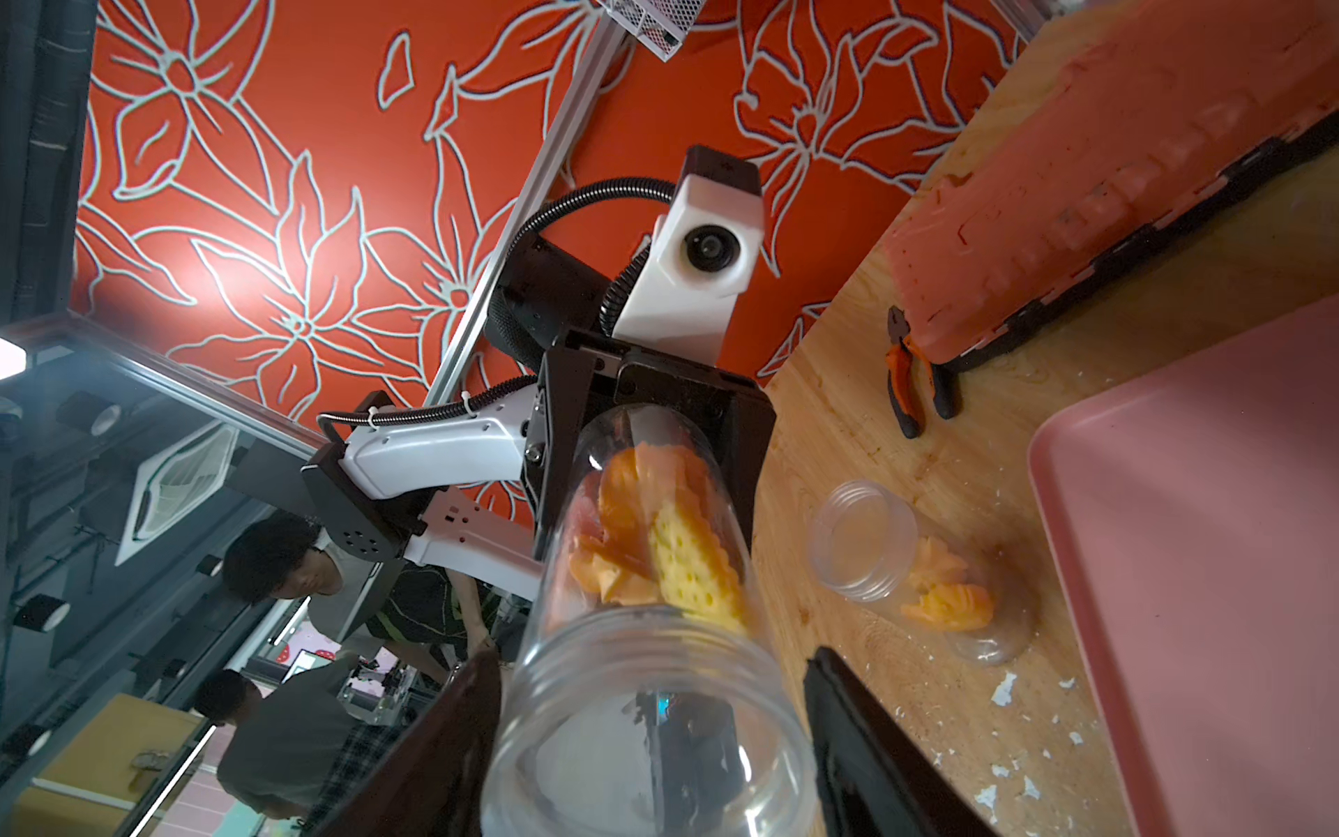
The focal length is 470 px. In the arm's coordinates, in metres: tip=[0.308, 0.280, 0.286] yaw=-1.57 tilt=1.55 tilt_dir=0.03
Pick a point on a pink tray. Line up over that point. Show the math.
Pink tray: pixel (1183, 472)
Where the gripper would land: below the picture
Error right in the picture ≈ 0.110 m
Error up in the picture ≈ 0.148 m
Picture right, in the arm's axes = (cos(yaw), sin(yaw)) = (cos(-1.57), sin(-1.57)) = (0.001, -1.000)
Picture up, in the arm's axes = (-sin(yaw), cos(yaw)) = (1.000, 0.001)
Move = error right × picture right + error up × picture up = 0.110 × (0.001, -1.000) + 0.148 × (1.000, 0.001) = (0.148, -0.110) m
Target = tip + move = (0.308, 0.280) + (0.148, -0.110) = (0.456, 0.170) m
Length of the move = √(0.148² + (-0.110)²) = 0.184 m
Lined up before the move (within 0.02 m)? 0.184 ≥ 0.02, so no
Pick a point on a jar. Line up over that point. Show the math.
Jar: pixel (886, 556)
Where the gripper would land: below the picture
Error right in the picture ≈ -0.010 m
Error up in the picture ≈ 0.126 m
Picture right, in the arm's axes = (cos(yaw), sin(yaw)) = (cos(-1.57), sin(-1.57)) = (0.001, -1.000)
Picture up, in the arm's axes = (-sin(yaw), cos(yaw)) = (1.000, 0.001)
Move = error right × picture right + error up × picture up = -0.010 × (0.001, -1.000) + 0.126 × (1.000, 0.001) = (0.126, 0.010) m
Target = tip + move = (0.308, 0.280) + (0.126, 0.010) = (0.434, 0.290) m
Length of the move = √(0.126² + 0.010²) = 0.126 m
Lined up before the move (within 0.02 m)? 0.126 ≥ 0.02, so no
